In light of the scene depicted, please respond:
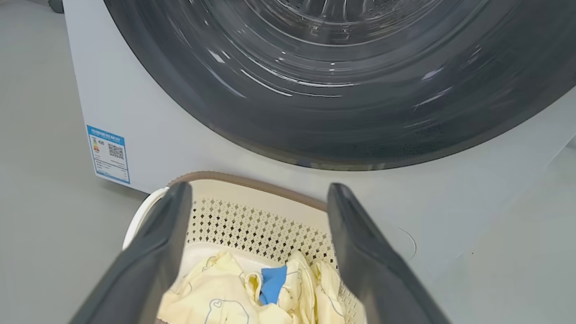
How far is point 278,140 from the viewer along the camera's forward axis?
0.407 metres

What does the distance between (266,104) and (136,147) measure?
0.819 ft

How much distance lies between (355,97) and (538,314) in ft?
1.798

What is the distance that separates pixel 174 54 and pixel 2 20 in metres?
0.985

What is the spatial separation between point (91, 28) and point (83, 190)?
1.029 ft

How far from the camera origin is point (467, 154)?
41.5cm

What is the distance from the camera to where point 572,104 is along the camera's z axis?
1.179 ft

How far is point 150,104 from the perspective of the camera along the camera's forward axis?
1.512 feet

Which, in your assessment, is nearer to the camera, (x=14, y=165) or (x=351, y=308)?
(x=351, y=308)

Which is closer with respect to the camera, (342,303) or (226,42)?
(226,42)

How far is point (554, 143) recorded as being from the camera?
387 millimetres

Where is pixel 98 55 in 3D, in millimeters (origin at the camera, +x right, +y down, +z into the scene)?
(-245, -136, 427)

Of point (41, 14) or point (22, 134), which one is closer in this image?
point (22, 134)

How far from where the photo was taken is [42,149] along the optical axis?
642 mm

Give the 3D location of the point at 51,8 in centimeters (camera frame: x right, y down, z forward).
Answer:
(-78.3, -50.7, 106.4)

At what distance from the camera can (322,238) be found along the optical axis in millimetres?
536

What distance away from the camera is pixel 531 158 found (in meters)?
0.402

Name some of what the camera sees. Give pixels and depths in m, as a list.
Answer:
- door [469, 108]: 0.338 m
